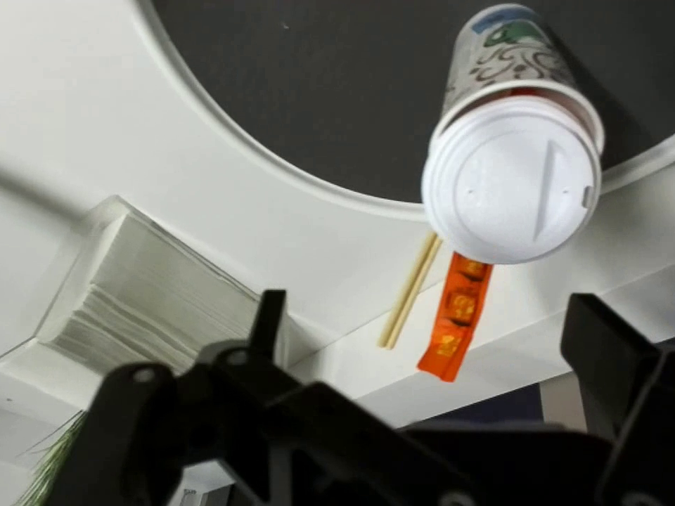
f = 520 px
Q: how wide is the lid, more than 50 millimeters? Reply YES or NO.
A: YES
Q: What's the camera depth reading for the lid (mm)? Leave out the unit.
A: 262
